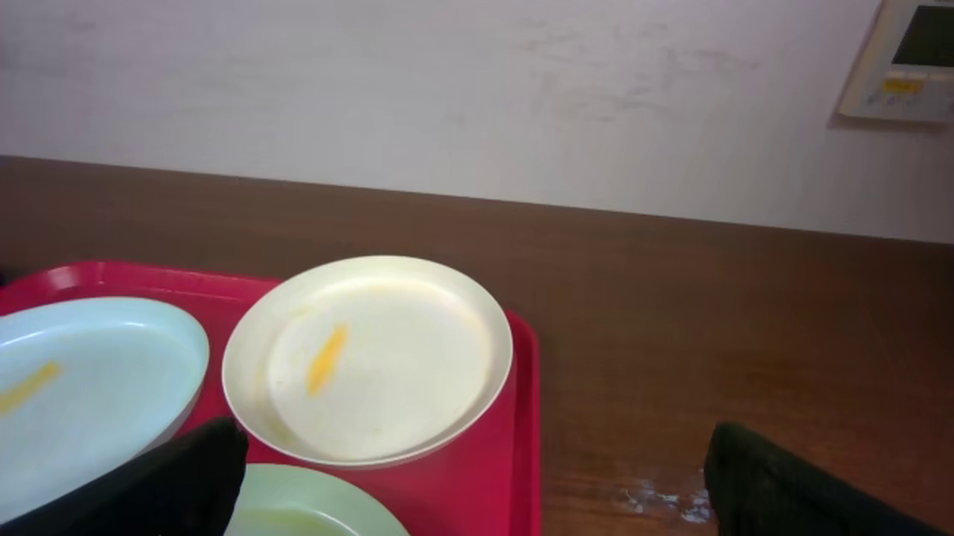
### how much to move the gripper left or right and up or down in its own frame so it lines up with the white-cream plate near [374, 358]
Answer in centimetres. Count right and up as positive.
(-6.9, -12.6)

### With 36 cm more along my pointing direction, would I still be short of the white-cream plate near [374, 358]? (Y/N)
N

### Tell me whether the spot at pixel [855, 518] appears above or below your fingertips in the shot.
below

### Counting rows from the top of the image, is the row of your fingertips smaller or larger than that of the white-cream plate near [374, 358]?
larger

